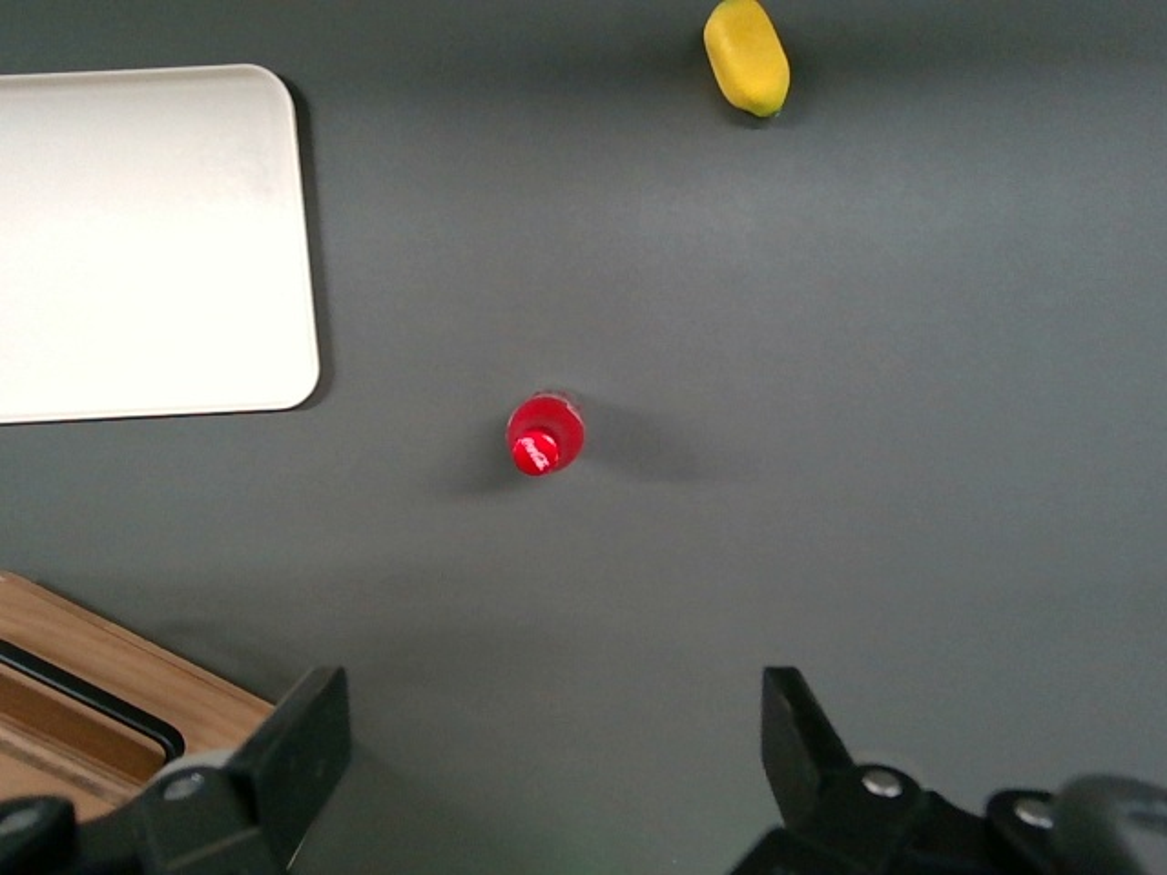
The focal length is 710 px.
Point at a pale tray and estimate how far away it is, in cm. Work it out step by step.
Location: (146, 237)
Edges: (146, 70), (162, 416)
Size in pixels = sqrt((162 - 146)^2 + (416 - 70)^2) = 346 px
True size ≈ 27.7 cm
Depth = focal length * true size / size in pixels = 710 * 27.7 / 346 = 56.8 cm
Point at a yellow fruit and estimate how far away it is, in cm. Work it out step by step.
Location: (748, 57)
Edges: (712, 74), (782, 43)
Size in pixels = sqrt((782 - 712)^2 + (74 - 43)^2) = 77 px
True size ≈ 5.5 cm
Depth = focal length * true size / size in pixels = 710 * 5.5 / 77 = 50.7 cm
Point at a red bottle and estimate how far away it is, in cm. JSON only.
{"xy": [544, 438], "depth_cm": 41.5}
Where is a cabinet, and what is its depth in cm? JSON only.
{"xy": [110, 666], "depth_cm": 56.5}
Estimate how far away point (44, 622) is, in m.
0.573
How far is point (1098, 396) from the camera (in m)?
0.596
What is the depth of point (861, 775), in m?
0.098
